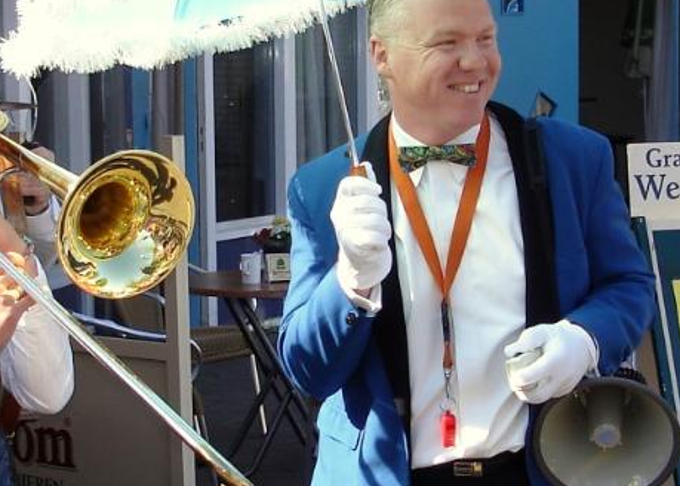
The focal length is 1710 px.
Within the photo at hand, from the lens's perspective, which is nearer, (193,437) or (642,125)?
(193,437)

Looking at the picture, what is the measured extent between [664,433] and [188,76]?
884 centimetres

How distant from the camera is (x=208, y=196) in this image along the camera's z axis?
11.7 m

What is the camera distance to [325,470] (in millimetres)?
3135

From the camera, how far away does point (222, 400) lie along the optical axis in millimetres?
10184

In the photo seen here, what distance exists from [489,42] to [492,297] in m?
0.45

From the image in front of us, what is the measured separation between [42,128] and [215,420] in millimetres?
2479

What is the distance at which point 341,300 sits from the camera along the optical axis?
9.55 ft

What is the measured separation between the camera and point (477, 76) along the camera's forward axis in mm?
2992

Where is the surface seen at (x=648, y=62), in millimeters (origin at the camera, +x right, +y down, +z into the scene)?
(2877, -1683, 15870)

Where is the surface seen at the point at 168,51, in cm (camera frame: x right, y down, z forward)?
(-35, -39, 355)

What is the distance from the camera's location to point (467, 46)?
298cm

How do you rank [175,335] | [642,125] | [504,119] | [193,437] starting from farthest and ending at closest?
[642,125] > [175,335] > [504,119] > [193,437]

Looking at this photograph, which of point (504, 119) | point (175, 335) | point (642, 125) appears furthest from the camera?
point (642, 125)

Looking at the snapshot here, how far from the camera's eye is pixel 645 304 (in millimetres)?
3117

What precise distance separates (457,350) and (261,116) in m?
9.82

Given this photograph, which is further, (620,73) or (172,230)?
(620,73)

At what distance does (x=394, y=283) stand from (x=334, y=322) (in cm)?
17

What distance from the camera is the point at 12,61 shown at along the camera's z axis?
3.39 meters

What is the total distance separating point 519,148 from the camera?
3.13 m

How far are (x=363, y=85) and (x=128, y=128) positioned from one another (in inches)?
109

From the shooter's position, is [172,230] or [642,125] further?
[642,125]

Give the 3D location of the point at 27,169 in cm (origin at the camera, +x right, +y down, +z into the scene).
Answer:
(-57, -13, 319)
